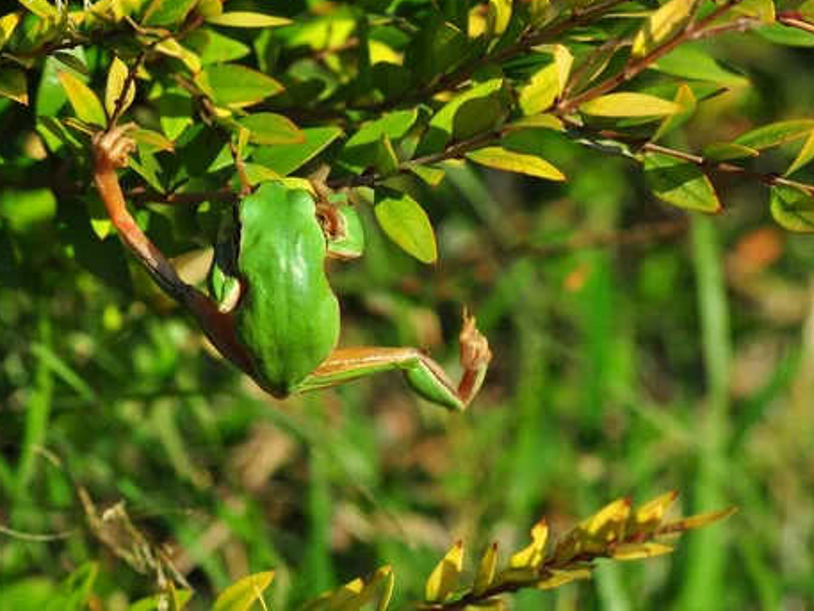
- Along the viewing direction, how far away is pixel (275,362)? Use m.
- 0.377 m
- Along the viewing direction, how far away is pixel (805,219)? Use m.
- 0.372 m
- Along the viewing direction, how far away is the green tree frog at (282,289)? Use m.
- 0.372 m
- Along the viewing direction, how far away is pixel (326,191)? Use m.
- 0.378 m
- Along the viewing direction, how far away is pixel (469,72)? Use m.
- 0.386 m
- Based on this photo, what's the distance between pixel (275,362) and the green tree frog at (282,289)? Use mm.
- 14 mm
